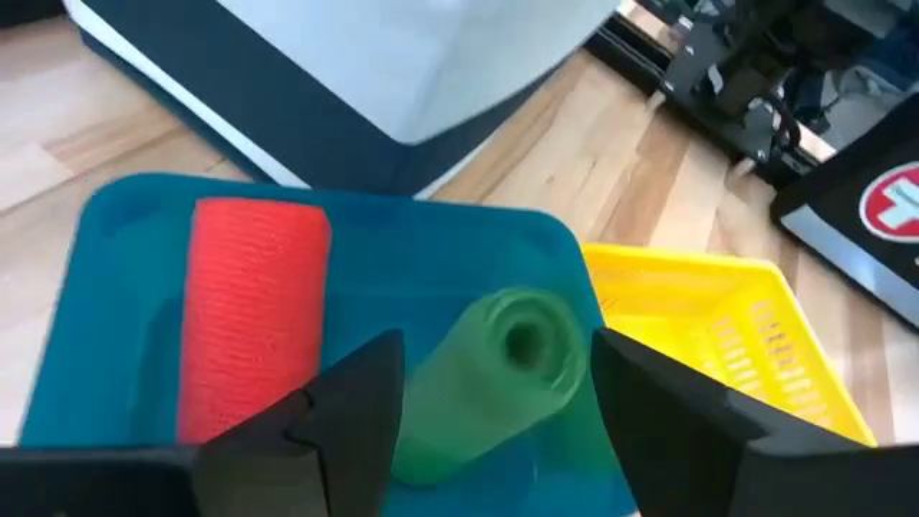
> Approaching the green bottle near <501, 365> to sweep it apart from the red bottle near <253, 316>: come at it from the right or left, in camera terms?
Left.
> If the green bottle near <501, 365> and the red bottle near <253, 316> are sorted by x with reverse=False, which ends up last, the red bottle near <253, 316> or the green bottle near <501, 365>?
The green bottle.
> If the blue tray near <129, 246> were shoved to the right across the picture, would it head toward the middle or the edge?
The middle.
